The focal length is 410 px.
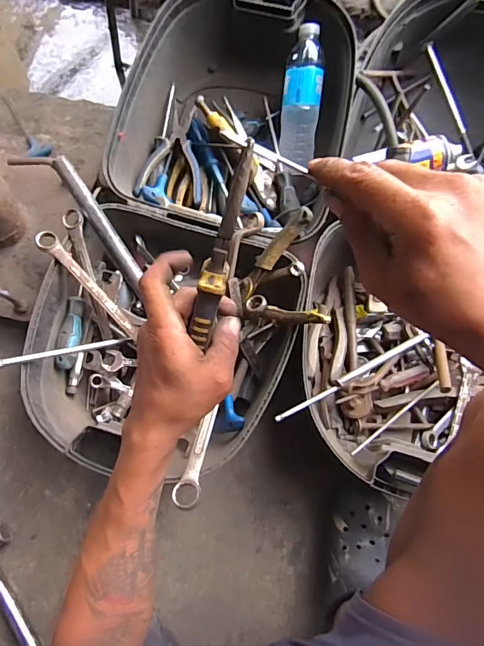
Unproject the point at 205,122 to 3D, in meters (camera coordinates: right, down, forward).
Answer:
(-0.068, -0.350, 0.764)

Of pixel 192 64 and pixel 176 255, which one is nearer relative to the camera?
pixel 176 255

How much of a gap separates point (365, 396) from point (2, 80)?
1.306 metres

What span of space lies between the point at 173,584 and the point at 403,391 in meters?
0.457

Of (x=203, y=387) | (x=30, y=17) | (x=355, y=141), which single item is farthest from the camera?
(x=30, y=17)

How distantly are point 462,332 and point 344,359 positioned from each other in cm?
42.4

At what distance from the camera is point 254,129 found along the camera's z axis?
30.74 inches

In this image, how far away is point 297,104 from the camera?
0.718 m

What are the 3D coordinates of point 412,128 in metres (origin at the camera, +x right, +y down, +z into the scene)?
(0.286, -0.326, 0.768)

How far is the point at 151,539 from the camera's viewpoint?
0.337 meters

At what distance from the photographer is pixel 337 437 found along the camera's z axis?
25.55 inches

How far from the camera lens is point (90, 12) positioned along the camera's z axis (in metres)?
1.228

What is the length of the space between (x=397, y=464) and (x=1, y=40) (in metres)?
1.513

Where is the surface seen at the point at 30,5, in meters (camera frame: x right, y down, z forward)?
(-0.625, -0.923, 1.245)

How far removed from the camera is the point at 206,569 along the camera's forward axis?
59.3 cm

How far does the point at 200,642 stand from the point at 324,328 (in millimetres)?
504

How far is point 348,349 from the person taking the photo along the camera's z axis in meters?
0.673

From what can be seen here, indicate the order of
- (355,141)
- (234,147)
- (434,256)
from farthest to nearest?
(355,141) → (234,147) → (434,256)

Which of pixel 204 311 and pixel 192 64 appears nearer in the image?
pixel 204 311

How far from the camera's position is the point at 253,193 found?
74.5 centimetres

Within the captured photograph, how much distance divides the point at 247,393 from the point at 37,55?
1189 millimetres

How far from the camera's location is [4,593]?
0.525m

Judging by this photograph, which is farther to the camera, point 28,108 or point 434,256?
point 28,108
